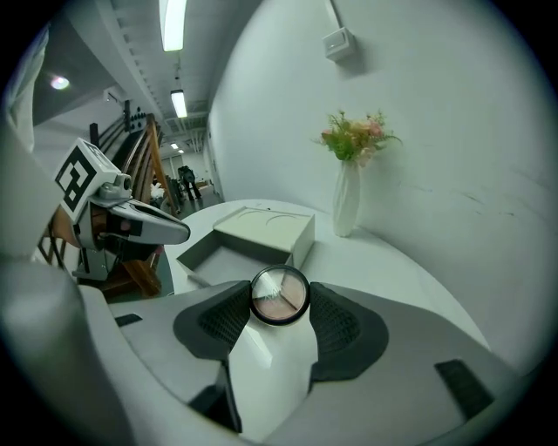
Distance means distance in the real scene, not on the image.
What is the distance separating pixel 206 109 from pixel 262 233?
3740 millimetres

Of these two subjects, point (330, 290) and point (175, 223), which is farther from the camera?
point (175, 223)

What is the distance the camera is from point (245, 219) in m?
0.365

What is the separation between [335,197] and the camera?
1.097 ft

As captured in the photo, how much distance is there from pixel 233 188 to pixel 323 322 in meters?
2.063

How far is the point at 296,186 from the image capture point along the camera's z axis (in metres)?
0.628

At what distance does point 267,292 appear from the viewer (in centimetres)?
9.6

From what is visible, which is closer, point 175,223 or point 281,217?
point 175,223

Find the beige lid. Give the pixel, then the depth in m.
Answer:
(266, 228), 0.315 m

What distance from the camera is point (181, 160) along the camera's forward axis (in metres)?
3.909

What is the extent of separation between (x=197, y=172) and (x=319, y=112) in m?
5.161

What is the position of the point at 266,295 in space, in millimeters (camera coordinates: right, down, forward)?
(-11, 59, 95)

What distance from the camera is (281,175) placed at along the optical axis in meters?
0.712

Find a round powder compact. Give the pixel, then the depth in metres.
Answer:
(279, 294), 0.095 metres

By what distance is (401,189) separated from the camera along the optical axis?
0.259 meters

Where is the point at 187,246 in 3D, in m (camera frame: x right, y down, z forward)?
(-0.316, 0.087, 0.390)

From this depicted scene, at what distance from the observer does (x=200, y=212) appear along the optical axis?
678mm

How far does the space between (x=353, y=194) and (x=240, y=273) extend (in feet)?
1.076

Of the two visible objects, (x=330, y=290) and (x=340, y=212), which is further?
(x=340, y=212)
